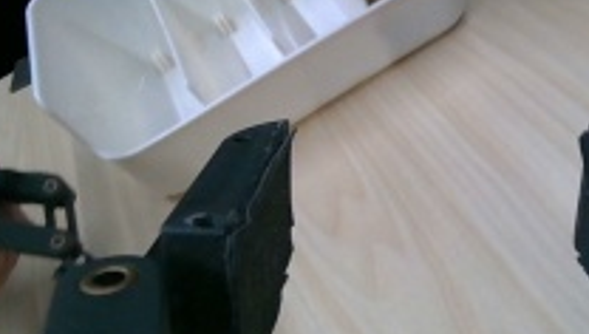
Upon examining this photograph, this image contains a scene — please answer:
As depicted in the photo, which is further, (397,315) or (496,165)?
(496,165)

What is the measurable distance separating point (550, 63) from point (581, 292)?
0.425 feet

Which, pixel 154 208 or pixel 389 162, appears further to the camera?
pixel 154 208

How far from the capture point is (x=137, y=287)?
6.8cm

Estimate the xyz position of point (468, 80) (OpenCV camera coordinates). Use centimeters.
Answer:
(9.5, -4.7, 32.4)

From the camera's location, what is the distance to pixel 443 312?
0.252m

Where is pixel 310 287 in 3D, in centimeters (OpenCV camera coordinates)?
(0.8, 5.5, 29.0)

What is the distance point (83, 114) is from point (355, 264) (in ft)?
0.569

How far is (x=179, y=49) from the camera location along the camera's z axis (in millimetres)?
367

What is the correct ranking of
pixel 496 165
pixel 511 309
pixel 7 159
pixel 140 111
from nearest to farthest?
pixel 511 309 < pixel 496 165 < pixel 140 111 < pixel 7 159

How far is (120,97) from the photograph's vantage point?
41.6 centimetres

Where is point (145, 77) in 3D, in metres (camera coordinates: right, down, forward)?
(-0.102, -0.063, 0.442)

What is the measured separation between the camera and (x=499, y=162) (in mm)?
284

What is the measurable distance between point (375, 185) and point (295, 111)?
2.71 inches

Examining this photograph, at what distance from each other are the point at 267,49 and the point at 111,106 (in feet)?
0.344

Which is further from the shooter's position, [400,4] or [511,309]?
[400,4]

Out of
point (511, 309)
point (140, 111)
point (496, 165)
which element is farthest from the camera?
point (140, 111)

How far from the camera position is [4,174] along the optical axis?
0.255 meters

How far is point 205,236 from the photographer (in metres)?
0.072

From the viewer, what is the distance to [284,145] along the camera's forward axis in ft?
0.315

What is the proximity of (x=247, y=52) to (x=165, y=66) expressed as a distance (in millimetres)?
61

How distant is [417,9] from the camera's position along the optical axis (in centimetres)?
32.8

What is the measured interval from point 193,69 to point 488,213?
194 mm
